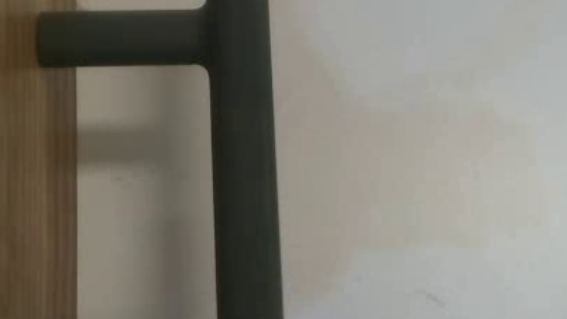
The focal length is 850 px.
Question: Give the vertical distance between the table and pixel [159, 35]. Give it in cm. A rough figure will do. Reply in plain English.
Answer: Its height is 8 centimeters.

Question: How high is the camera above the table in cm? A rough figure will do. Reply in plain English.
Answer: It's 26 centimeters up.

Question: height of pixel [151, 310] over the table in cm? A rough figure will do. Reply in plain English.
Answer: Its height is 0 centimeters.

